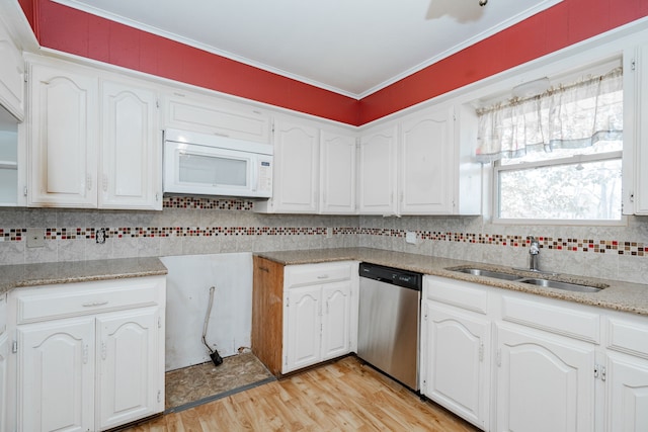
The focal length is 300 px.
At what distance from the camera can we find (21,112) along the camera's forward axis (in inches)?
64.3

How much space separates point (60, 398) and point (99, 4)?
2229 mm

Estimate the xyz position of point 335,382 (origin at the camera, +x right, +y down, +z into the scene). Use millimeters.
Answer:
(87, 1249, 2279)

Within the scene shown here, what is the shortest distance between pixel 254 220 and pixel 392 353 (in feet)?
5.25

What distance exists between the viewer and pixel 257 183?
2.43 meters

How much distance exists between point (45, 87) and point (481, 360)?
115 inches

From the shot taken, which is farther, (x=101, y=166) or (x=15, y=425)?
(x=101, y=166)

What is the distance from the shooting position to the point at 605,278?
1.74 m

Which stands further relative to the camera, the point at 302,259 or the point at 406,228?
the point at 406,228

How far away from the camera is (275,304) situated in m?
2.35

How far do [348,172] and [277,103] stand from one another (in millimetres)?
930

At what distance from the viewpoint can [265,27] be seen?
2076mm

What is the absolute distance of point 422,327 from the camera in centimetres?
205

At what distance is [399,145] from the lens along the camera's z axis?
265cm

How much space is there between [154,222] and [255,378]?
1417 mm

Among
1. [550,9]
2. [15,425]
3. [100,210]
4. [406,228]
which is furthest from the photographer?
[406,228]

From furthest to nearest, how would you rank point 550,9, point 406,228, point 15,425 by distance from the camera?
point 406,228 > point 550,9 > point 15,425

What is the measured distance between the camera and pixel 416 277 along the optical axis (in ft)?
6.80

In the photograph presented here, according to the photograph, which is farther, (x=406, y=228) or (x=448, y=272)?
(x=406, y=228)

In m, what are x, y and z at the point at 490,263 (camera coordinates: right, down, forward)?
(1.24, 0.36, 2.28)

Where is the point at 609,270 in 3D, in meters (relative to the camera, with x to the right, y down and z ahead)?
(1.62, 0.31, 1.73)

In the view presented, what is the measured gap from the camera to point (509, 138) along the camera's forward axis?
2.10 metres

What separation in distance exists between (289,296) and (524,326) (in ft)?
4.83
